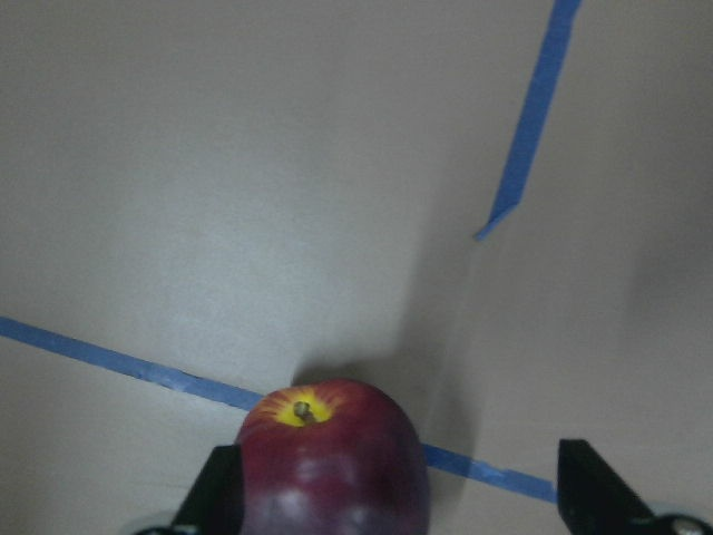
Estimate the distance between the camera and pixel (541, 273).
The camera is separated from pixel (541, 273) by 21.0 cm.

What is the direct line distance between pixel (541, 273) and pixel (652, 45)?
The estimated distance from pixel (652, 45) to pixel (541, 273) is 9.4 cm.

Tell me if pixel (652, 45) is nearer to the camera than 8.2 cm.
no

